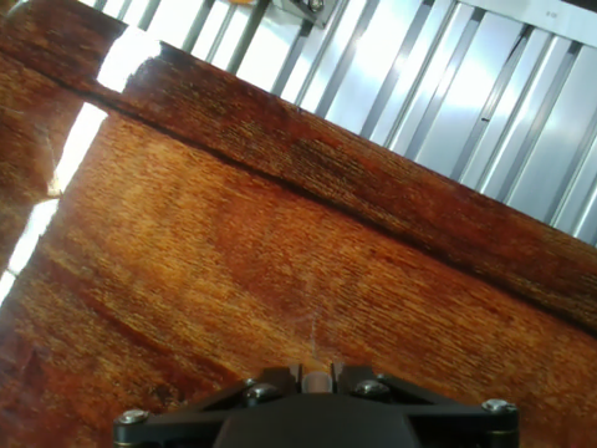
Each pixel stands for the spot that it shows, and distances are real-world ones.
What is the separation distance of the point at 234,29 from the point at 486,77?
20.7 centimetres

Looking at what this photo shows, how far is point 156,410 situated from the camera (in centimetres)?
46.2

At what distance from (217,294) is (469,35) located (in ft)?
0.952

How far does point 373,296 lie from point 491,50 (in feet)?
0.715

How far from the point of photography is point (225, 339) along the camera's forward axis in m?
0.457

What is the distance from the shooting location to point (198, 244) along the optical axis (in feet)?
1.506

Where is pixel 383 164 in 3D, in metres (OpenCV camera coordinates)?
(0.068, -0.047, 0.446)

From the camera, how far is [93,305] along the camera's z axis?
0.466 metres

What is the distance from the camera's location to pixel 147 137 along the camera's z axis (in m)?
0.463

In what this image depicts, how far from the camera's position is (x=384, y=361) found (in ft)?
1.462

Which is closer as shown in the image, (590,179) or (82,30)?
(590,179)

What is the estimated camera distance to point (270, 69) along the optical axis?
456 millimetres

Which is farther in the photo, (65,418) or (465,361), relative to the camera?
(65,418)

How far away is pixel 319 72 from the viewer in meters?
0.453

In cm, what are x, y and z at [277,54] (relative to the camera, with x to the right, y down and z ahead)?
(-1.7, -13.8, 45.6)

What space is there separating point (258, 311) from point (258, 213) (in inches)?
3.11

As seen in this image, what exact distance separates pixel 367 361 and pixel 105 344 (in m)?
0.212

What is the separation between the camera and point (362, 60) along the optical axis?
45.0cm

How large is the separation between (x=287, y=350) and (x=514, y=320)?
0.593 ft

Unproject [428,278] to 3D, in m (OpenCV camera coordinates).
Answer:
(0.103, 0.043, 0.443)
